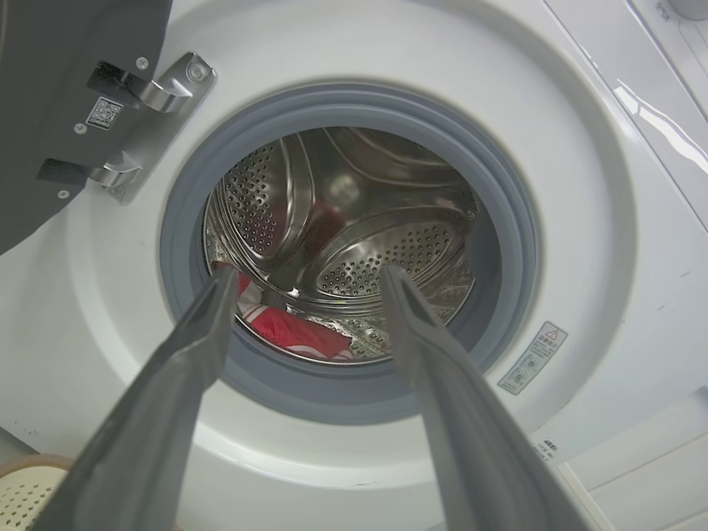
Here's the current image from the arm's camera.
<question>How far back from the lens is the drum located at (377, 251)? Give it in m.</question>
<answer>That's 0.757 m.</answer>
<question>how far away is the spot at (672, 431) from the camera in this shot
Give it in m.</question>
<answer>Roughly 1.574 m.</answer>
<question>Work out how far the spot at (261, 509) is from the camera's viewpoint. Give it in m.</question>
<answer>Its depth is about 0.455 m.</answer>
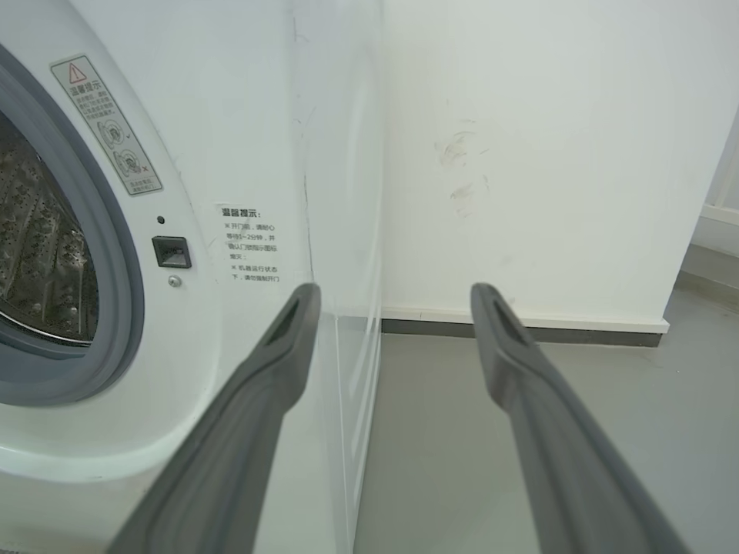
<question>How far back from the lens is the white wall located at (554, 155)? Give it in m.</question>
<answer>That's 0.759 m.</answer>
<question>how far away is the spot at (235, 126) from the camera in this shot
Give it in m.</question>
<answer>Roughly 0.202 m.</answer>
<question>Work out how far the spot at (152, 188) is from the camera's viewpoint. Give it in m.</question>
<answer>Its depth is about 0.246 m.</answer>
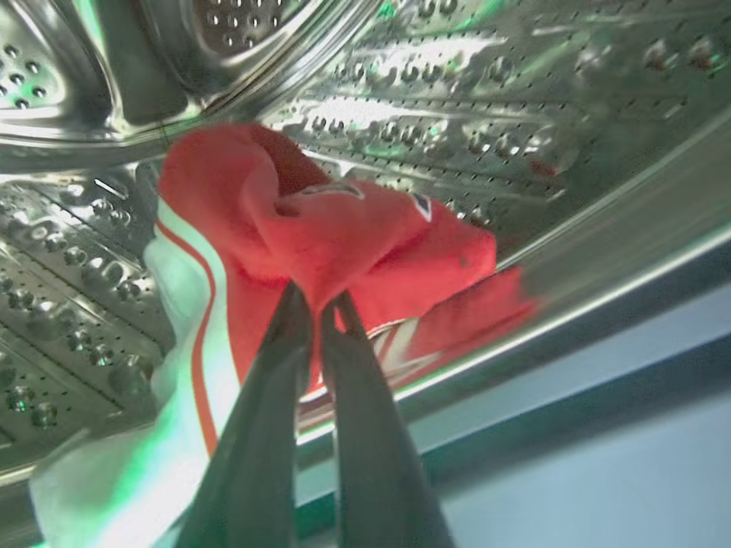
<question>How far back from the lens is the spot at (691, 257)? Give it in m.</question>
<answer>That's 0.118 m.</answer>
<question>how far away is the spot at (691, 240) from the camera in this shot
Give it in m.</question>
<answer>Roughly 0.118 m.</answer>
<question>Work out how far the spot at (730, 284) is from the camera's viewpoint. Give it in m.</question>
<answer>Its depth is about 0.114 m.</answer>
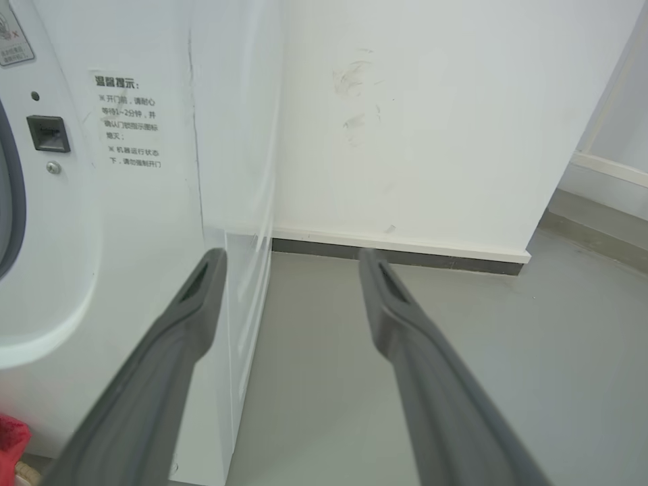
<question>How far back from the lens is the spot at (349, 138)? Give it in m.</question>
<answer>That's 0.799 m.</answer>
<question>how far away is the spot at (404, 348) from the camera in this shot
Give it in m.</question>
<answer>Roughly 0.081 m.</answer>
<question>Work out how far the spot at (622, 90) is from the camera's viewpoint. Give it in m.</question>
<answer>Its depth is about 1.165 m.</answer>
